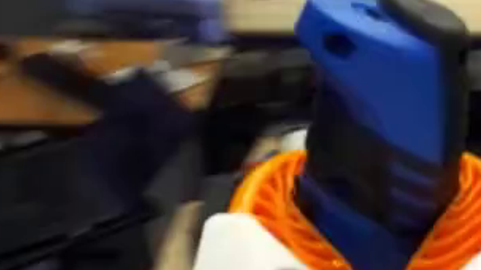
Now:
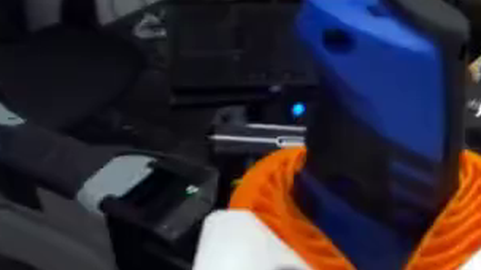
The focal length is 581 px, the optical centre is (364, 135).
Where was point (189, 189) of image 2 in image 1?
out of view
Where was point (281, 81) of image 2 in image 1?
[80, 225]
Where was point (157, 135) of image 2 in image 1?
out of view
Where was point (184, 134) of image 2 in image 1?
out of view
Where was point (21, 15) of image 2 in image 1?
out of view
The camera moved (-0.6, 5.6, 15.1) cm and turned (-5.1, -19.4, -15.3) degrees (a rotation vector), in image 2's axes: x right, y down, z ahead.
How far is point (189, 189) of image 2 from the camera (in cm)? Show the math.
In image 1: out of view, so can't triangulate
Estimated depth ~ 40.1 cm
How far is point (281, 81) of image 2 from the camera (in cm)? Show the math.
In image 1: (80, 225)
Lens distortion: small
Without the rotation = (80, 225) rotated by (5.1, 19.4, 15.3) degrees = (290, 121)
Shift in y = 121 - 81 = 40 px
Pixels from centre = 121 - 135 = -14 px
Depth = (focal length * move down - pixels from centre * move ahead) / shift = (581 * 5.6 - (-14) * 15.1) / 40 = (3253.6 - (-211.4)) / 40 = 3465 / 40 = 86.6 cm
